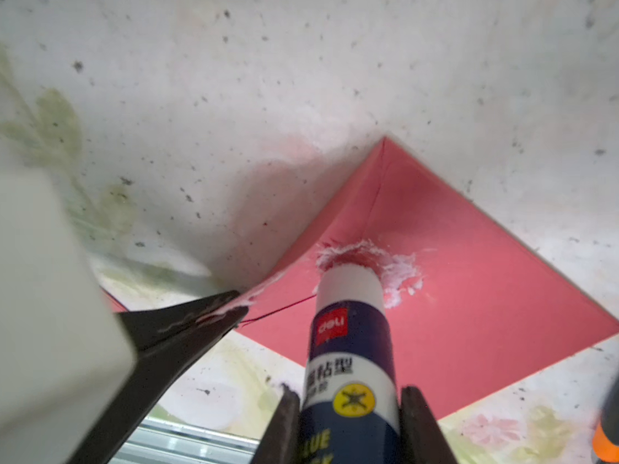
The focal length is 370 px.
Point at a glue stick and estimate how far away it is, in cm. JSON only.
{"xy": [348, 458], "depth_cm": 7.3}
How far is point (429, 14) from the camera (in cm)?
8.7
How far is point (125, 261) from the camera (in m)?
0.154
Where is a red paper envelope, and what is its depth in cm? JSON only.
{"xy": [488, 315], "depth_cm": 13.7}
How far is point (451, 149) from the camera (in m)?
0.104
